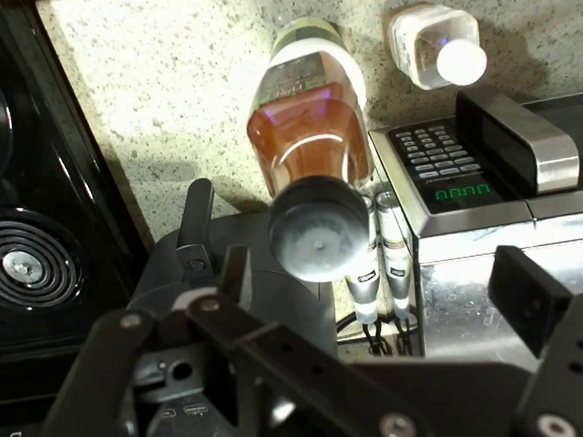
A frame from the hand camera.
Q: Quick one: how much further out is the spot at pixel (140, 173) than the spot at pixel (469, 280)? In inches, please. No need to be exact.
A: Around 10 inches.
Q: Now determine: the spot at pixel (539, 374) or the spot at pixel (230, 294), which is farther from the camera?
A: The spot at pixel (230, 294).
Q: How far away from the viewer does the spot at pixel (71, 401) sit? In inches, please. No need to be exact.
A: Around 3 inches.
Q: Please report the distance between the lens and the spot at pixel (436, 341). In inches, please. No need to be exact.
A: Around 16 inches.
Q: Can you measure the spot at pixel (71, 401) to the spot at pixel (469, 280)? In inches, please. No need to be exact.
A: Around 13 inches.
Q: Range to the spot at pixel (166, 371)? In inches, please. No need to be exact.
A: Around 4 inches.
